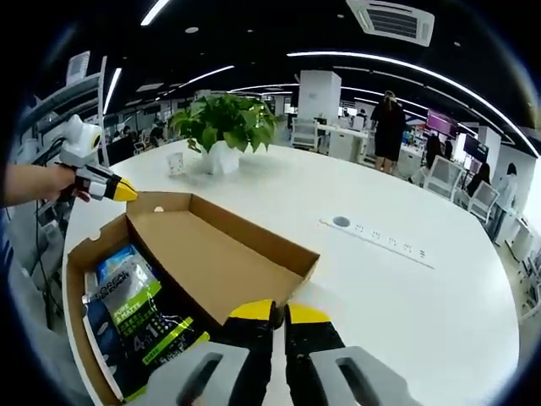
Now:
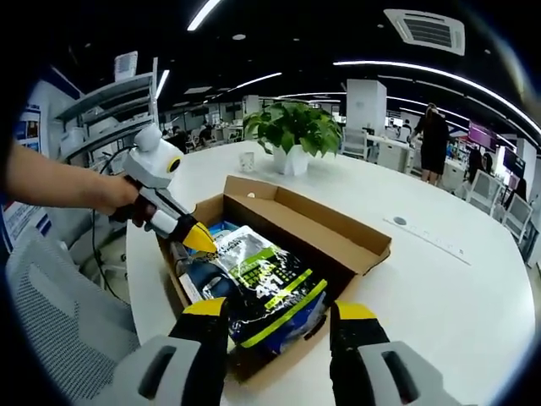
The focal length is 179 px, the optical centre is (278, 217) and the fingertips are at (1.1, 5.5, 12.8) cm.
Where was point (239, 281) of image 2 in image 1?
[120, 329]
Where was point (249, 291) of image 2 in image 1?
[128, 342]
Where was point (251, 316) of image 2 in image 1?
[131, 370]
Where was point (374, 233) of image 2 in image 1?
[297, 250]
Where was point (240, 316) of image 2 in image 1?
[123, 370]
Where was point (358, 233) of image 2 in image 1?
[278, 249]
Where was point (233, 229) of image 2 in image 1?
[128, 259]
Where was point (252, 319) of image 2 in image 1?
[133, 372]
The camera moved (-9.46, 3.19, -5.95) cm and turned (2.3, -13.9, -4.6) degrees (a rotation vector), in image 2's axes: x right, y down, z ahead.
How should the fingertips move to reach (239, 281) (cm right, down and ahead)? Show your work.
Same point in image 1: (120, 329)
Lens distortion: too large to triangulate
Depth by eye: about 18.8 cm
Right of the camera: about -4.3 cm
Down from the camera: about 7.1 cm
From the fingertips = (right, down, depth) - fingertips = (-4.3, 7.1, 18.8) - (1.1, 5.5, 12.8) = (-5.4, 1.6, 6.0) cm
Is that point where the fingertips would close? no
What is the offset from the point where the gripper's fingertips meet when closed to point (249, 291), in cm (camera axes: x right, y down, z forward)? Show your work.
Same point in image 1: (128, 342)
Lens distortion: too large to triangulate
Depth by eye: about 17.8 cm
Right of the camera: about -3.0 cm
Down from the camera: about 7.9 cm
From the fingertips = (right, down, depth) - fingertips = (-3.0, 7.9, 17.8) - (1.1, 5.5, 12.8) = (-4.1, 2.4, 5.0) cm
Is that point where the fingertips would close? no
